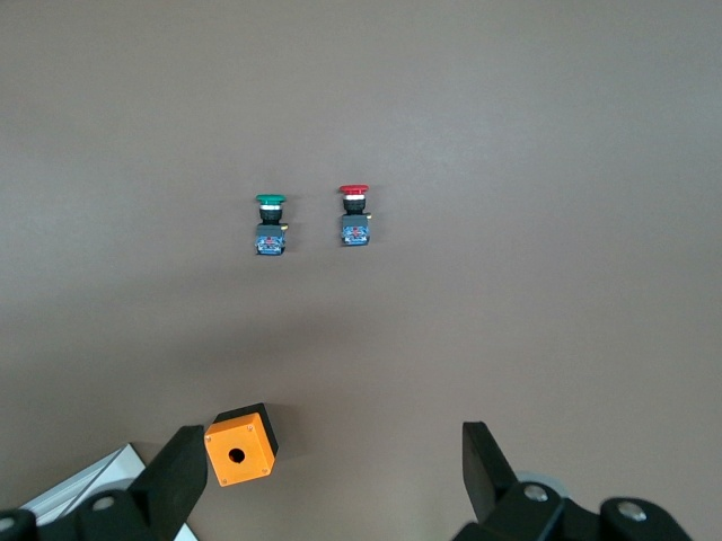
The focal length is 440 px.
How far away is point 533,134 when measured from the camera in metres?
0.576

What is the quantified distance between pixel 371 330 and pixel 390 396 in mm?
103

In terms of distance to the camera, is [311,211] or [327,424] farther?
[327,424]

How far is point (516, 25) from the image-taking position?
21.75 inches

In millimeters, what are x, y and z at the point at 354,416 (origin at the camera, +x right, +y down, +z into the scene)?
(-13, 213, 643)

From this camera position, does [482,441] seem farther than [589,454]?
No

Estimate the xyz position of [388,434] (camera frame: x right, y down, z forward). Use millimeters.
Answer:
(37, 241, 647)

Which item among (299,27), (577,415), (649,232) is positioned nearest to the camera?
(299,27)

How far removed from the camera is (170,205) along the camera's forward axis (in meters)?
0.591

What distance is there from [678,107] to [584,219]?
0.604ft

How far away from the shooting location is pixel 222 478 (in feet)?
1.935

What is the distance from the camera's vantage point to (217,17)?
0.551 meters

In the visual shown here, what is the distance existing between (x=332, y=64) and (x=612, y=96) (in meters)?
0.368

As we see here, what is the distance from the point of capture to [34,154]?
1.903 ft

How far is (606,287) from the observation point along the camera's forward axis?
61.1 centimetres

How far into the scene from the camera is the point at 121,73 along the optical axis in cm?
56.3

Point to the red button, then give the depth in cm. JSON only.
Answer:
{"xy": [354, 216], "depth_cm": 56.6}

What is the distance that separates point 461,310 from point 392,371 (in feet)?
0.437
